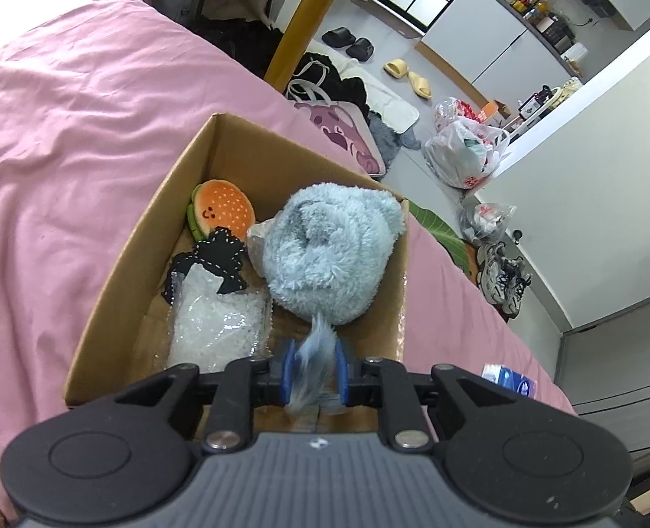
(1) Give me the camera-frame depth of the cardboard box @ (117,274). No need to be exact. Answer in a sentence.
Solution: I'd estimate 12 centimeters.
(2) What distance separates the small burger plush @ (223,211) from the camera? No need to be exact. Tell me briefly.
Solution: 22 centimeters, roughly.
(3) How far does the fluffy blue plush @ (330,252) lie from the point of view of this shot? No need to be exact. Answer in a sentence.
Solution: The depth is 17 centimeters.
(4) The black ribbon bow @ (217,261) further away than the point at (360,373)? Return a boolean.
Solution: true
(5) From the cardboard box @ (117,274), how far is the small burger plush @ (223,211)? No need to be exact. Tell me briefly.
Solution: Approximately 11 centimeters.
